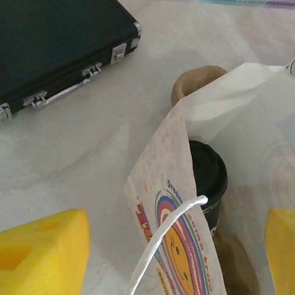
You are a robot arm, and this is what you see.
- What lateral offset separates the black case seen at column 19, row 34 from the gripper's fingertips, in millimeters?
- Left by 216 millimeters.
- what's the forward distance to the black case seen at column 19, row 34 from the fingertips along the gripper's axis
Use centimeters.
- 36.8 centimeters.
